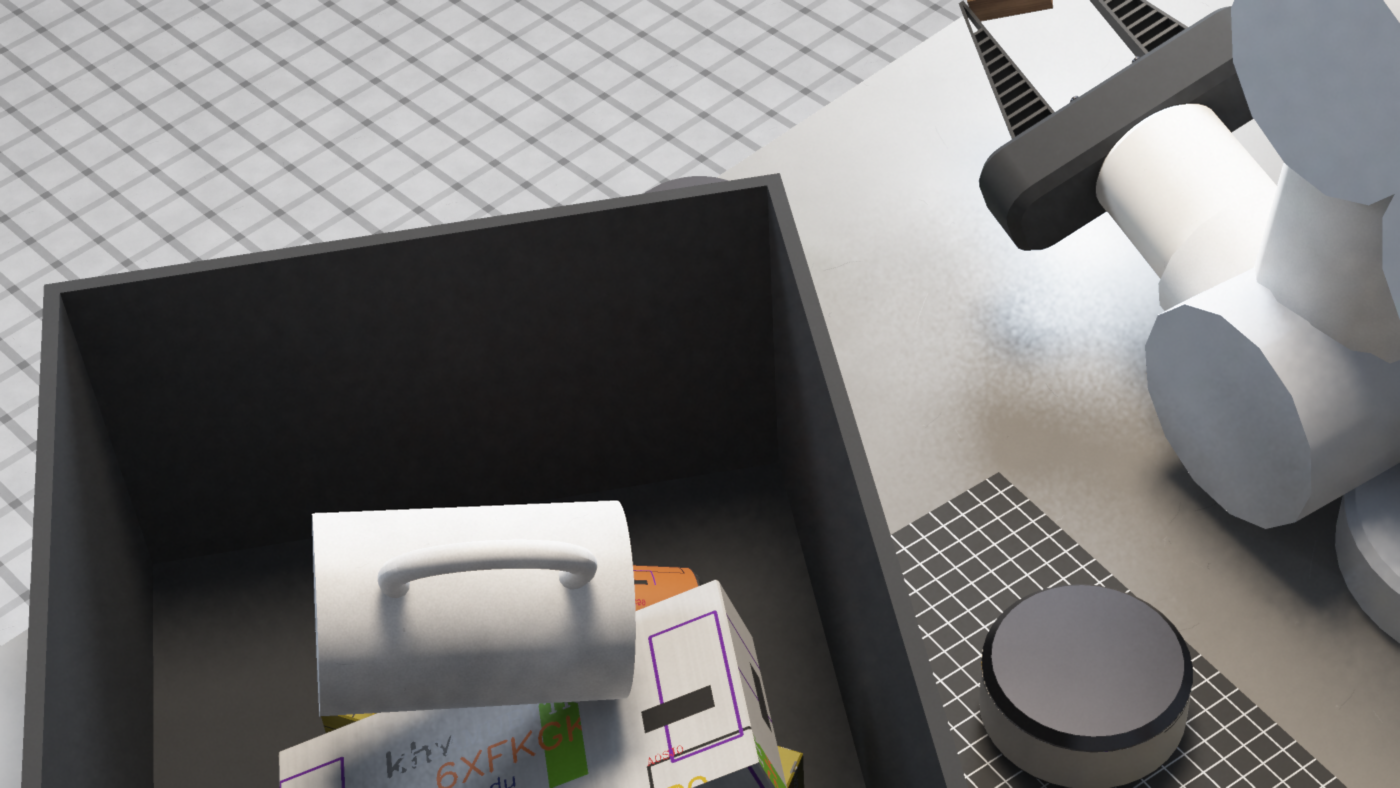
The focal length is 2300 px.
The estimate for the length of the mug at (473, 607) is 4.4 in.
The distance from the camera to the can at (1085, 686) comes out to 36.2 in.
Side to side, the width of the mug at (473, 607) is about 2.8 in.
